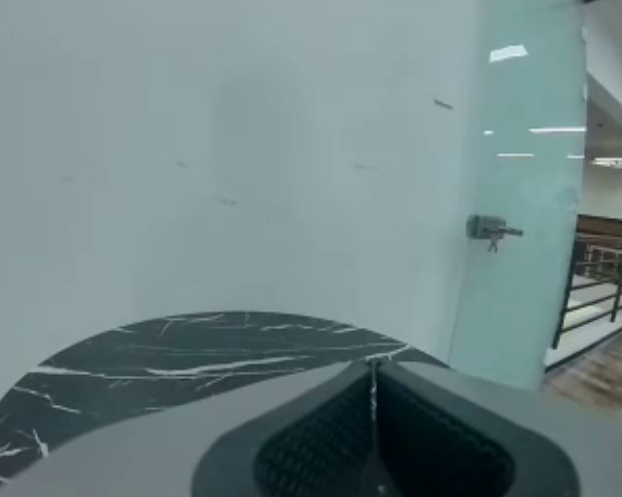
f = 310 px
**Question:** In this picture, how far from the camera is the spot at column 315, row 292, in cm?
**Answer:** 92.2 cm

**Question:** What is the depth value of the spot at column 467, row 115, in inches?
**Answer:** 37.2 in

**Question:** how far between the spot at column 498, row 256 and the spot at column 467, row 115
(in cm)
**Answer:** 56.5 cm

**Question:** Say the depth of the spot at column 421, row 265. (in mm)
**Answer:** 1011 mm

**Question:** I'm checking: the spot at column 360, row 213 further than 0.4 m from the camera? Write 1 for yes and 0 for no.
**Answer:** 1

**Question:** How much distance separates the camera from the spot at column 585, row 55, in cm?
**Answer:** 105.1 cm

